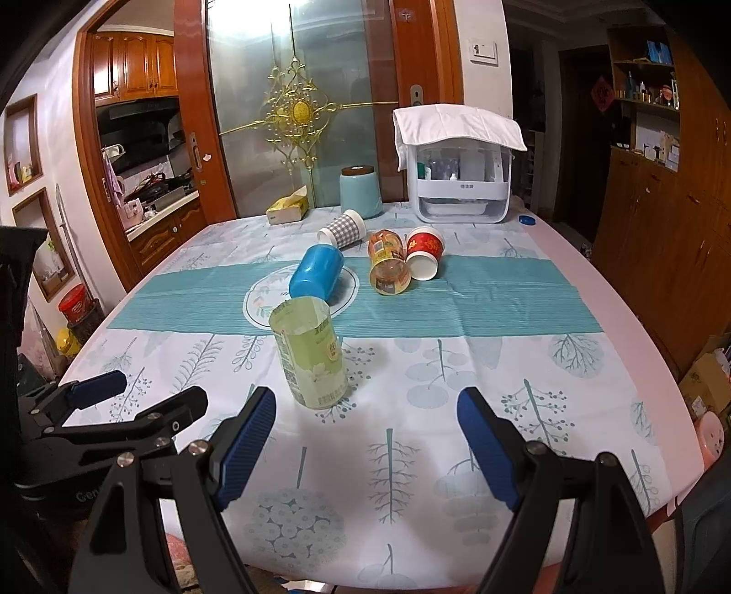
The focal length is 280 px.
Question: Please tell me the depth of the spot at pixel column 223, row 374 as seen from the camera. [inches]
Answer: Close to 12.9 inches.

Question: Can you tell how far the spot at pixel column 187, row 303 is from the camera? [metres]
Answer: Looks like 0.478 metres.

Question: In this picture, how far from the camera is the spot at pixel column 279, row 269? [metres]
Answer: 0.537 metres or so.

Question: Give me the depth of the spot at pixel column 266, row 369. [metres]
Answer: That's 0.332 metres.

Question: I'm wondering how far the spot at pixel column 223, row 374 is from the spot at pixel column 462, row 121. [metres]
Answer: Around 0.670 metres, point to point.

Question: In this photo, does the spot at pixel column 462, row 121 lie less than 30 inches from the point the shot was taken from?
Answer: yes

